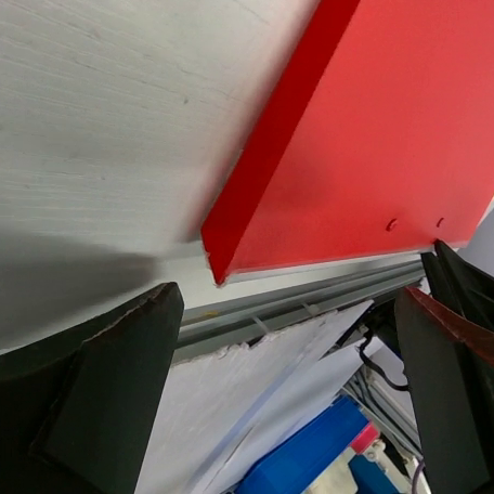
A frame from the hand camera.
The left-right offset of the red folder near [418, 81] with respect to the end effector is 0.051 m right.
The red folder lies ahead of the gripper tips, along the gripper axis, by 0.071 m.
